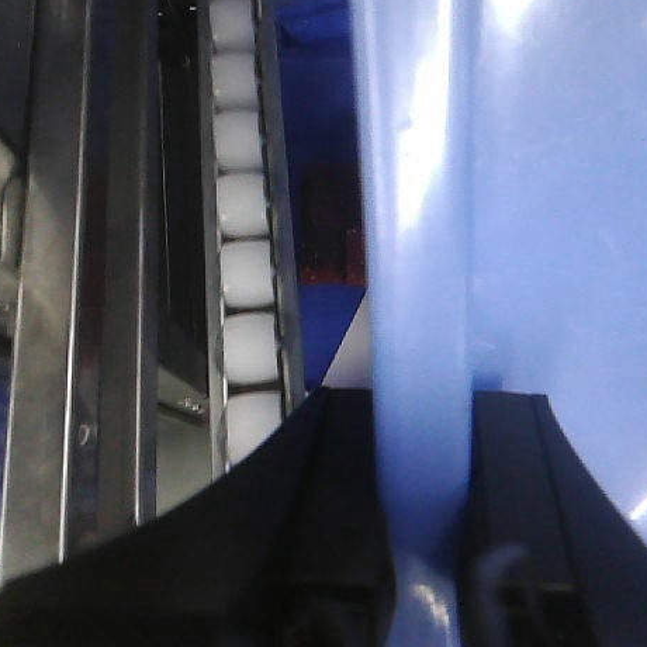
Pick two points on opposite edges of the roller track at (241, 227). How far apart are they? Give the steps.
Actual span ≈ 4.3 cm
Opposite edges: (205, 229), (290, 226)
Span in the image = √((290 - 205)² + (229 - 226)²) = 85 px
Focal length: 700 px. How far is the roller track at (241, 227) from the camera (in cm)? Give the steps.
Distance = focal length · actual span / span in the image = 700 · 4.3 / 85 = 35.4 cm
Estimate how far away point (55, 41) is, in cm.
34.5
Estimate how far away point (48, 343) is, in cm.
29.9
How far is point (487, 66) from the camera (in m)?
0.146
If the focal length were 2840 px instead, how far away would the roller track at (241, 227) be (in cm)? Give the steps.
Distance = focal length · actual span / span in the image = 2840 · 4.3 / 85 = 143.7 cm
